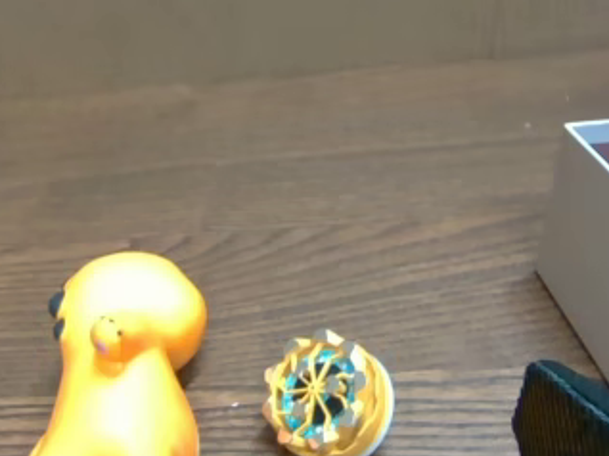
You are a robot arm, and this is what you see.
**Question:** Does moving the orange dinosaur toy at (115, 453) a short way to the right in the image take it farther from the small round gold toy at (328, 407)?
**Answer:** no

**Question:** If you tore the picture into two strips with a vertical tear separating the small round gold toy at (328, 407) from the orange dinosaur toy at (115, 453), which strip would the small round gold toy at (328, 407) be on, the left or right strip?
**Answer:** right

